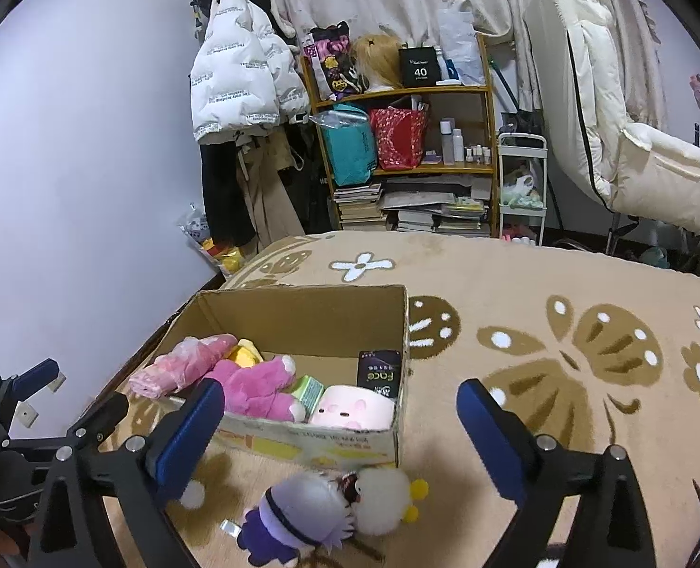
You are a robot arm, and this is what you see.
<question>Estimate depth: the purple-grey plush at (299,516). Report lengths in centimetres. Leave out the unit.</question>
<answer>16.6</answer>
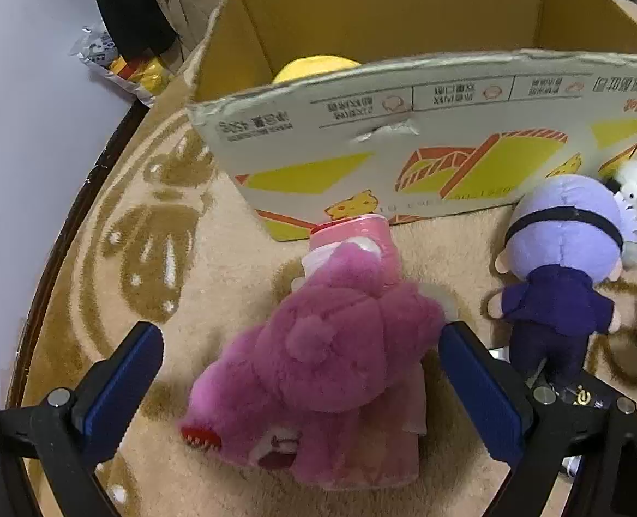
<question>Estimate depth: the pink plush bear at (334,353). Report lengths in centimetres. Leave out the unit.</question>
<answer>10.5</answer>
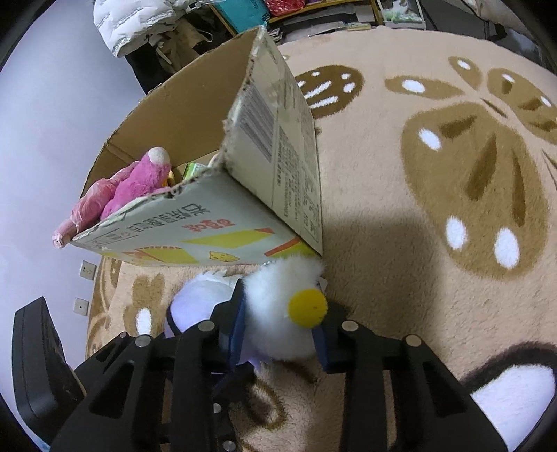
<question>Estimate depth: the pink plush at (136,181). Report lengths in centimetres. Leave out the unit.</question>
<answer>13.6</answer>
